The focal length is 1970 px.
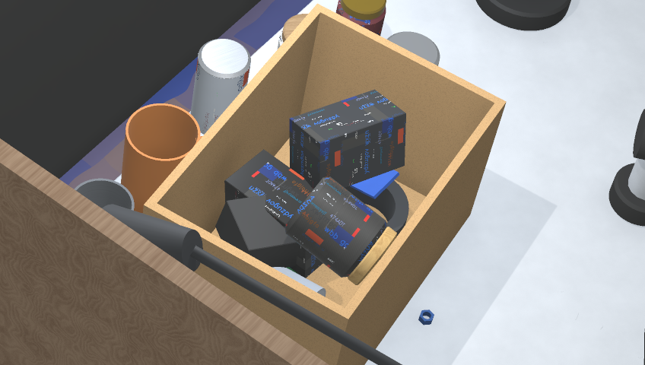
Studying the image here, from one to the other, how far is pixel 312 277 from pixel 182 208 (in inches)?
8.69

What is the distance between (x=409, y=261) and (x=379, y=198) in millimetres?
210

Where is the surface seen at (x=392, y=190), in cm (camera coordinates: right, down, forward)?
(8.6, 1.0, 242.9)

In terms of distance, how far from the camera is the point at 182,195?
7.299 feet

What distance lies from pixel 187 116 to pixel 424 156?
300 millimetres

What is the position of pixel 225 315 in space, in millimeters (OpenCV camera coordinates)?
(-79, 109, 1614)

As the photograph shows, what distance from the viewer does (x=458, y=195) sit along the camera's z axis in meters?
2.333

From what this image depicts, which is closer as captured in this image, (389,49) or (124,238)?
(124,238)

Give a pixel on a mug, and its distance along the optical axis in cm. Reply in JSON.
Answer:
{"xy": [157, 141], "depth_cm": 243.6}

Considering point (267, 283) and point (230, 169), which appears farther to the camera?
point (230, 169)

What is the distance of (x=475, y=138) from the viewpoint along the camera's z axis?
227.5cm

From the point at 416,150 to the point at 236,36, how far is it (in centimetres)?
106.7

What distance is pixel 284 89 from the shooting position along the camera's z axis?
2.388m

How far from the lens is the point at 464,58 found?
2.655 meters

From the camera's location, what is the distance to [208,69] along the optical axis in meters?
2.418

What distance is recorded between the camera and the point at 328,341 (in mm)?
2139

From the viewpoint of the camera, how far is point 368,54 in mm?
2372

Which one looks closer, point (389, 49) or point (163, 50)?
point (389, 49)

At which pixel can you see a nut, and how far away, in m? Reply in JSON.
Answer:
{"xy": [426, 320], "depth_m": 2.366}
